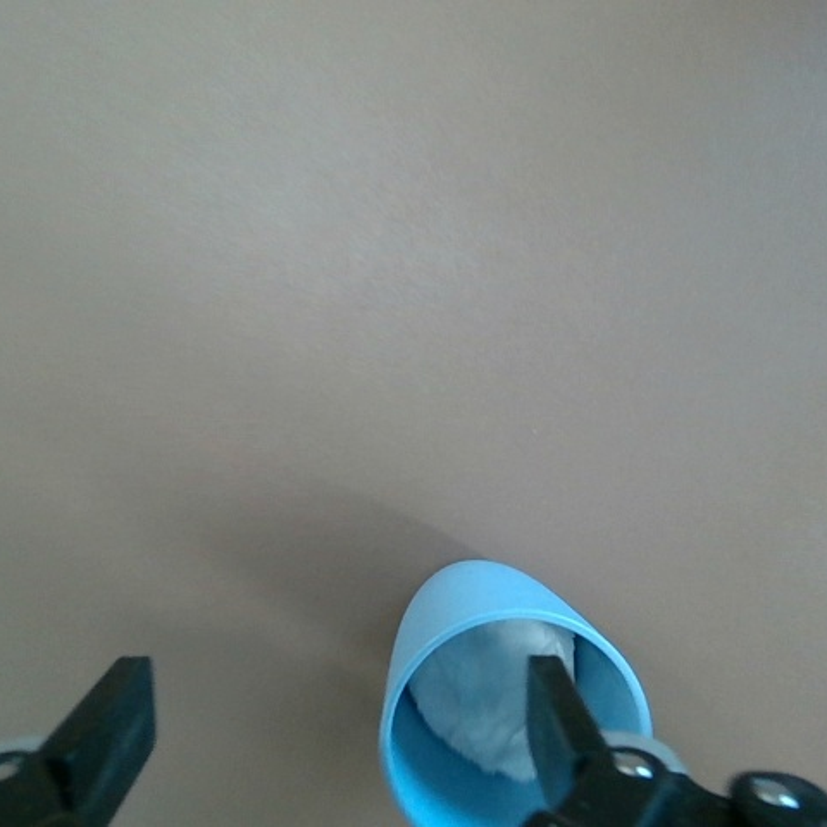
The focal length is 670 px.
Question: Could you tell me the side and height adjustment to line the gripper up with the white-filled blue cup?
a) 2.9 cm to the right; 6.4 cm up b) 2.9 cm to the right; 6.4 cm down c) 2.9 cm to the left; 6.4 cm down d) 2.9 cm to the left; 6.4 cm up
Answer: b) 2.9 cm to the right; 6.4 cm down

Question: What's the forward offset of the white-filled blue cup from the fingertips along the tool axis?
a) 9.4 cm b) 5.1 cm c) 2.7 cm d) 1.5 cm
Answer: b) 5.1 cm

